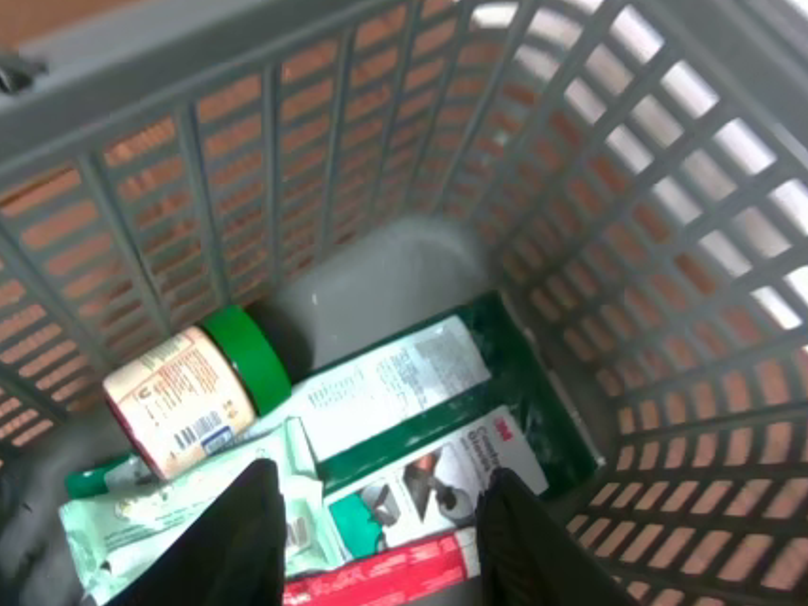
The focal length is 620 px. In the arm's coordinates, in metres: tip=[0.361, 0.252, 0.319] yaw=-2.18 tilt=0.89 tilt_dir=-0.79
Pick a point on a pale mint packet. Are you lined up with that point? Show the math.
Pale mint packet: at (123, 527)
Going straight down, the gripper lands at: (277, 535)
Gap right in the picture ~ -0.081 m
Gap up in the picture ~ 0.002 m
Picture right, in the arm's axes = (cos(yaw), sin(yaw)) = (cos(-2.18), sin(-2.18)) = (-0.572, -0.820)
Picture up, in the arm's axes = (-sin(yaw), cos(yaw)) = (0.820, -0.572)
Move = gap right * picture right + gap up * picture up = -0.081 * (-0.572, -0.820) + 0.002 * (0.820, -0.572) = (0.048, 0.065) m
Goal = tip + move = (0.361, 0.252) + (0.048, 0.065) = (0.409, 0.317) m
Distance to move = sqrt(0.048**2 + 0.065**2) = 0.081 m
Lined up (within 0.02 m)? 0.081 >= 0.02, so no
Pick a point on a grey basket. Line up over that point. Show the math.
Grey basket: at (347, 146)
Going straight down, the gripper lands at: (277, 535)
Gap right in the picture ~ 0.014 m
Gap up in the picture ~ 0.182 m
Picture right, in the arm's axes = (cos(yaw), sin(yaw)) = (cos(-2.18), sin(-2.18)) = (-0.572, -0.820)
Picture up, in the arm's axes = (-sin(yaw), cos(yaw)) = (0.820, -0.572)
Move = gap right * picture right + gap up * picture up = 0.014 * (-0.572, -0.820) + 0.182 * (0.820, -0.572) = (0.141, -0.116) m
Goal = tip + move = (0.361, 0.252) + (0.141, -0.116) = (0.502, 0.136) m
Distance to move = sqrt(0.141**2 + (-0.116)**2) = 0.183 m
Lined up already (within 0.02 m)? 0.183 >= 0.02, so no
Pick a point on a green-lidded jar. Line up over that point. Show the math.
Green-lidded jar: at (207, 383)
Going straight down, the gripper lands at: (277, 535)
Gap right in the picture ~ -0.045 m
Gap up in the picture ~ 0.072 m
Picture right, in the arm's axes = (cos(yaw), sin(yaw)) = (cos(-2.18), sin(-2.18)) = (-0.572, -0.820)
Picture up, in the arm's axes = (-sin(yaw), cos(yaw)) = (0.820, -0.572)
Move = gap right * picture right + gap up * picture up = -0.045 * (-0.572, -0.820) + 0.072 * (0.820, -0.572) = (0.085, -0.004) m
Goal = tip + move = (0.361, 0.252) + (0.085, -0.004) = (0.446, 0.248) m
Distance to move = sqrt(0.085**2 + (-0.004)**2) = 0.085 m
Lined up already (within 0.02 m)? 0.085 >= 0.02, so no
